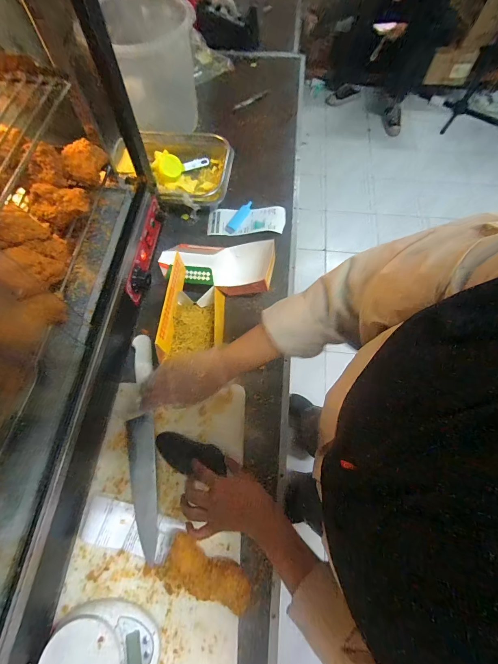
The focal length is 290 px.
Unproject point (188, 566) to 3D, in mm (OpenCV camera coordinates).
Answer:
(-88, 338, 419)

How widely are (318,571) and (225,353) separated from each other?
0.938ft

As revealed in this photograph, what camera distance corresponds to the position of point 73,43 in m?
0.40

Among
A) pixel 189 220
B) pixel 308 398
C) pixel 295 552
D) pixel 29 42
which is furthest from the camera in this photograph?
pixel 308 398

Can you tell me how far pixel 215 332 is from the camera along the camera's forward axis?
0.58 m

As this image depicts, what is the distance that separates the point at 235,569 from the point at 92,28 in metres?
0.78

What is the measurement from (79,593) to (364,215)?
6.489 feet

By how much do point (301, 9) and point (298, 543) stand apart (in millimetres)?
2439

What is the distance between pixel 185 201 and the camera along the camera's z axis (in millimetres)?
665

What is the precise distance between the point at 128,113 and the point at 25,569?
2.417 feet

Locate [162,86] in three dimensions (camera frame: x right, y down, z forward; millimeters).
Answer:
(-271, -767, 907)

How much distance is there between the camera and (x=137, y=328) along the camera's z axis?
0.62 m

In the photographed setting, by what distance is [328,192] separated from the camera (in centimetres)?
179.4

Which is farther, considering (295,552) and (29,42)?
(29,42)

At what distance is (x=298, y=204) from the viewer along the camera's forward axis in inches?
67.70

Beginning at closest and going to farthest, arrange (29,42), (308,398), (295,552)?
(295,552) → (29,42) → (308,398)

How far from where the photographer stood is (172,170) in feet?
2.46

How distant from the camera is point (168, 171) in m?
0.75

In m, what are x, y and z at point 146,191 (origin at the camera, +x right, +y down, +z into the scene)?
(-0.204, -0.280, 0.577)

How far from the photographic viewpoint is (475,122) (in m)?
1.85

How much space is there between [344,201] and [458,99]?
1.10 metres

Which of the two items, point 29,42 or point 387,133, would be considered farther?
point 387,133

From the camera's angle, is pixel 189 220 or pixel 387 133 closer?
pixel 189 220
